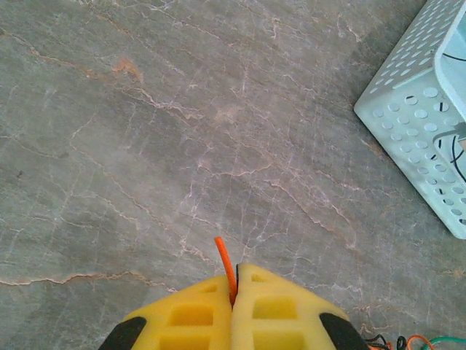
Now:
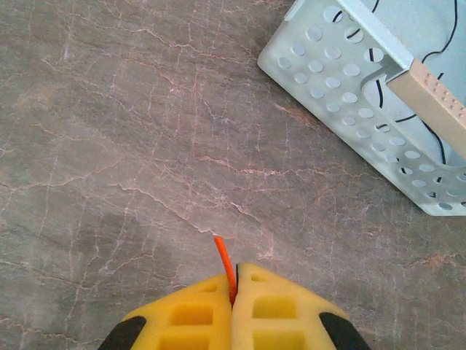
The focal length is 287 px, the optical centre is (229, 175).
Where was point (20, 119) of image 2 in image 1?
[217, 127]
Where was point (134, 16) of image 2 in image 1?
[282, 65]
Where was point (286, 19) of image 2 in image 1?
[393, 87]
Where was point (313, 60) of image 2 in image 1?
[402, 116]
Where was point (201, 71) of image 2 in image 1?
[318, 109]
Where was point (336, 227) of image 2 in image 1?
[394, 235]
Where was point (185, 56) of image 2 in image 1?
[310, 97]
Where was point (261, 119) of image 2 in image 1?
[352, 149]
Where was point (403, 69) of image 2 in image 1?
out of view
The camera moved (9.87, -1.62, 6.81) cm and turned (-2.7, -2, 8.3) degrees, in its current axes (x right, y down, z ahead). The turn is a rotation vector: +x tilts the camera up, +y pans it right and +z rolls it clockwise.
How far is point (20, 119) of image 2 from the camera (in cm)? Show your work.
Same point in image 1: (217, 127)
Lens distortion: small
Without the rotation = (217, 127) rotated by (2.7, 2, -8.3) degrees = (219, 115)
Disparity in x = 219 - 20 = 199 px
Pixels from centre = 219 - 229 = -10 px
Depth = (focal length * move right - pixels from centre * move ahead) / disparity = (287 * 9.87 - (-10) * 6.81) / 199 = (2832.69 - (-68.1)) / 199 = 2900.79 / 199 = 14.6 cm
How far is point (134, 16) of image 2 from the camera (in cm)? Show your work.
Same point in image 1: (282, 65)
Lens distortion: small
Without the rotation = (282, 65) rotated by (2.7, 2, -8.3) degrees = (276, 41)
Disparity in x = 276 - 134 = 142 px
Pixels from centre = 276 - 229 = 47 px
Depth = (focal length * move right - pixels from centre * move ahead) / disparity = (287 * 9.87 - 47 * 6.81) / 142 = (2832.69 - 320.07) / 142 = 2512.62 / 142 = 17.7 cm
